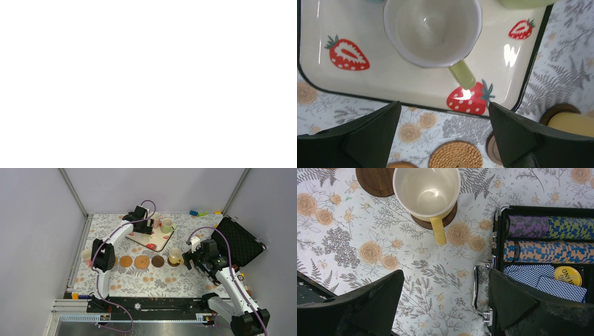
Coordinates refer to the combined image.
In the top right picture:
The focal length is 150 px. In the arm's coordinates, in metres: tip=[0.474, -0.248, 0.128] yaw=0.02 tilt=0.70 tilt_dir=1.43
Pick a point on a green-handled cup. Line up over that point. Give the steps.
Green-handled cup: pixel (433, 31)
Where the gripper would land: (436, 84)
Error right in the picture ≈ -0.003 m
Error up in the picture ≈ 0.085 m
Picture right, in the arm's axes = (cos(yaw), sin(yaw)) = (cos(0.02), sin(0.02)) = (1.000, 0.020)
Picture up, in the arm's axes = (-sin(yaw), cos(yaw)) = (-0.020, 1.000)
Move = error right * picture right + error up * picture up = -0.003 * (1.000, 0.020) + 0.085 * (-0.020, 1.000) = (-0.005, 0.085) m
Target = tip + move = (0.474, -0.248) + (-0.005, 0.085) = (0.469, -0.163) m
Length of the move = sqrt((-0.005)^2 + 0.085^2) = 0.085 m
Already lined up (within 0.02 m)? 0.085 >= 0.02, so no
